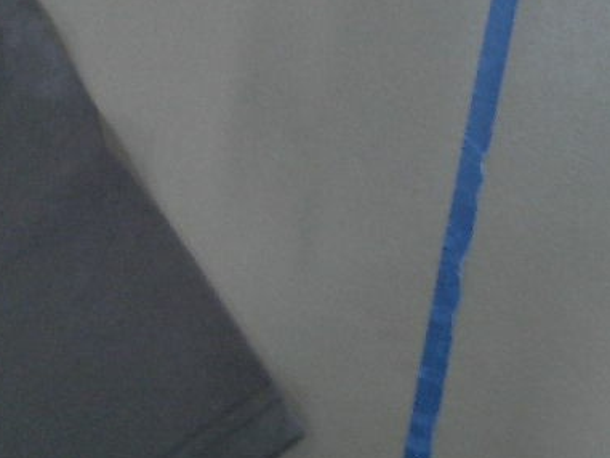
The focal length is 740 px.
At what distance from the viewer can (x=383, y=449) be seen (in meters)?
0.267

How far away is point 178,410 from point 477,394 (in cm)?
11.2

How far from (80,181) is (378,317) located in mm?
130

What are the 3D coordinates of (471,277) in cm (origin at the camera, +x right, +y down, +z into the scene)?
(6.0, 1.8, 26.3)

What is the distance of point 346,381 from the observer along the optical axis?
272mm

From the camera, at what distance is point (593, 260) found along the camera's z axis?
0.252 metres

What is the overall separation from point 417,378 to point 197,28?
0.159 m

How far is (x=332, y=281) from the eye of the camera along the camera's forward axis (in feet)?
0.904

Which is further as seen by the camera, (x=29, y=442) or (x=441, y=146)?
(x=29, y=442)

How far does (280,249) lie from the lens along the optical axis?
28.1cm

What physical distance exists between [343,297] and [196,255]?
0.059 meters

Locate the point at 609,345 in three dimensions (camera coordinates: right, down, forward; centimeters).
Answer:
(10.6, 4.1, 25.0)

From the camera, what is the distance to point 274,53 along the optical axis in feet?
0.940

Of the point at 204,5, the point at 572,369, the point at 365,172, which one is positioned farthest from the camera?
the point at 204,5

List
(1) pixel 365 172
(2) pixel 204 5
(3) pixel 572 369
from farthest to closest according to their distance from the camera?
(2) pixel 204 5 > (1) pixel 365 172 > (3) pixel 572 369

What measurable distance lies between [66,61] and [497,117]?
0.173 m

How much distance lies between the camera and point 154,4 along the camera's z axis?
0.300 meters

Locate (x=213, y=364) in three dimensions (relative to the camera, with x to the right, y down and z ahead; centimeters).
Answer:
(-3.4, 5.0, 28.5)

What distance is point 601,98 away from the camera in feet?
0.836

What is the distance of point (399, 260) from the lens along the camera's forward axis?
0.270 m

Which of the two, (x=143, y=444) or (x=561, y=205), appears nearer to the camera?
(x=561, y=205)

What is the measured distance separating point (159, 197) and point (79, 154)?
0.125ft

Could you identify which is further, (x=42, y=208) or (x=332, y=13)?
(x=42, y=208)
